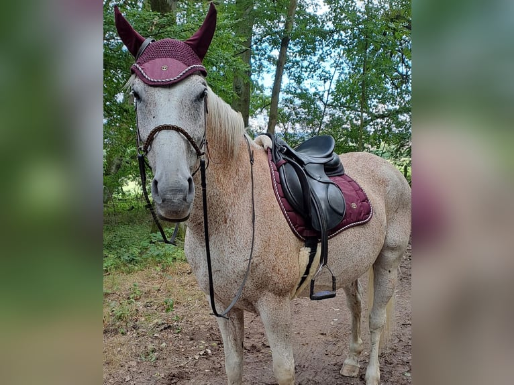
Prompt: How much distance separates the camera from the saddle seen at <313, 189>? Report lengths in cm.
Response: 177.1cm.

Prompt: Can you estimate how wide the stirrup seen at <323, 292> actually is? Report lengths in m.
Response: 0.103m.

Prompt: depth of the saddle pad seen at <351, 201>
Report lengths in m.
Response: 1.906m.

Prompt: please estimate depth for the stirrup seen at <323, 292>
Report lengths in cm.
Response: 178.4cm.

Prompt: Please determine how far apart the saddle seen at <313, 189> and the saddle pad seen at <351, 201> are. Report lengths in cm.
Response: 23.9cm.

